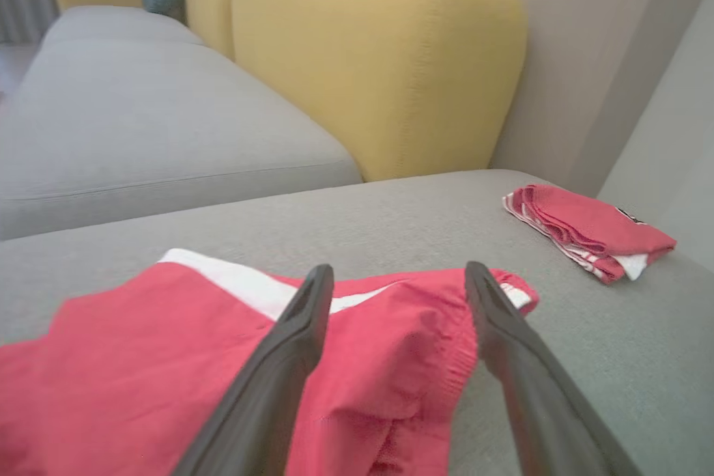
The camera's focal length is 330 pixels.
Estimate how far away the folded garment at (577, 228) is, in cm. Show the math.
True span ≈ 18.6 cm
Edge pixels: (508, 194), (648, 264)
Apparent span = sqrt((648 - 508)^2 + (264 - 194)^2) = 157 px
Depth = focal length * true span / apparent span = 330 * 18.6 / 157 = 39.1 cm
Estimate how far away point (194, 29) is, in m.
1.68
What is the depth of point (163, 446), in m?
0.13
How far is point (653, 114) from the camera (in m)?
0.75
